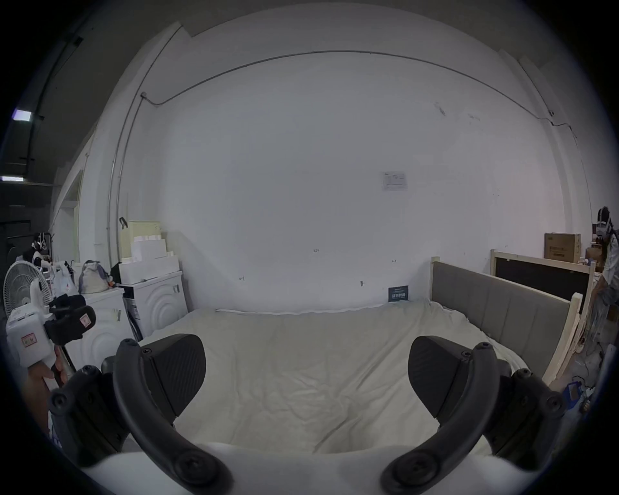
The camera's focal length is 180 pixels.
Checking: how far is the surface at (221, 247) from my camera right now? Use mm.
1465 mm
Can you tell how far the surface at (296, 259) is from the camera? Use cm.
140.7 cm
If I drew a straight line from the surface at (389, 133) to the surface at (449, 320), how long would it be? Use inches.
58.3 in
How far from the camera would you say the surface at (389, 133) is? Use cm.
127.4 cm
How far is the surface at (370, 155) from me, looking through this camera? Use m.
1.306 m
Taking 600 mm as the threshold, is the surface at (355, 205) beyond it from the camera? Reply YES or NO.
YES
